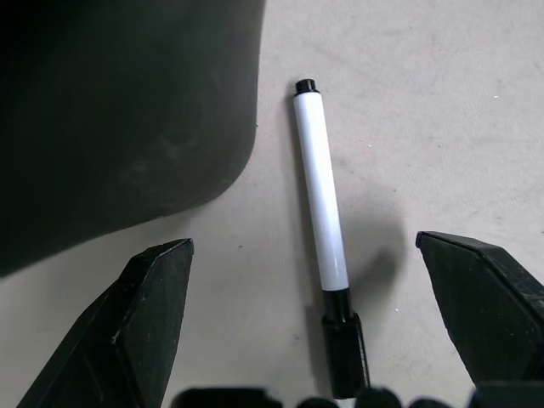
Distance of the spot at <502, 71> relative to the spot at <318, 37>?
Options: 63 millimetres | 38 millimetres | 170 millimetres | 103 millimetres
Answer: 63 millimetres
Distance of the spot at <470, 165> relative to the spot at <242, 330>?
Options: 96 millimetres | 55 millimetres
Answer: 96 millimetres
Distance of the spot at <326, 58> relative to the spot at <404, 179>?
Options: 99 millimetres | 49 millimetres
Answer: 49 millimetres
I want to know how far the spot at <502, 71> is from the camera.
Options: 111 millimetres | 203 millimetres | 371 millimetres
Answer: 111 millimetres
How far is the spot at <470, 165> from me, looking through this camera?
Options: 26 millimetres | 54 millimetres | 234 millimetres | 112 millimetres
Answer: 112 millimetres
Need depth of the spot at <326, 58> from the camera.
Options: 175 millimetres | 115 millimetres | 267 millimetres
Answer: 115 millimetres
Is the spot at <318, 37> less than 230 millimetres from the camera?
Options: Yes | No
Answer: Yes
